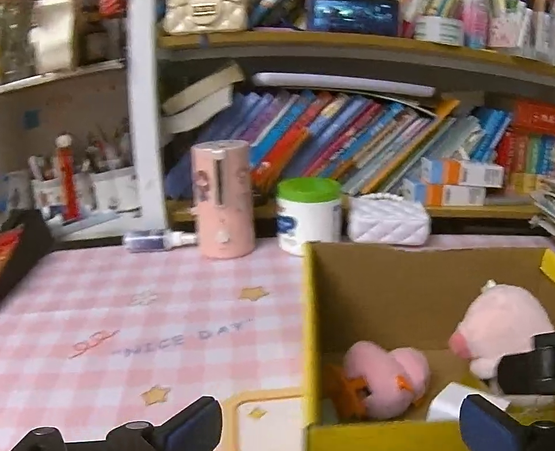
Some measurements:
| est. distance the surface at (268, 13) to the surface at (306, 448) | 0.665 meters |
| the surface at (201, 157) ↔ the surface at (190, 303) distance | 0.206 meters |
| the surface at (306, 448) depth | 0.183 meters |
